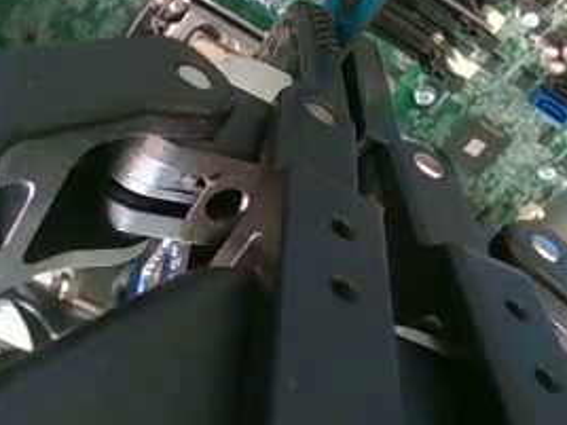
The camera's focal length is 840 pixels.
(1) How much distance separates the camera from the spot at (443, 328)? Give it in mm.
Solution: 100 millimetres
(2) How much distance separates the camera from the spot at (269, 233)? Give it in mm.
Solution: 96 millimetres
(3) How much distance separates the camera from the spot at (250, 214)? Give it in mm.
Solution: 107 millimetres
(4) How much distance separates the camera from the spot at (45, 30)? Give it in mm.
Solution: 320 millimetres
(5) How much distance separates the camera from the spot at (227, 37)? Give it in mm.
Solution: 317 millimetres
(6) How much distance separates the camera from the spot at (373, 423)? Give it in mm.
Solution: 74 millimetres
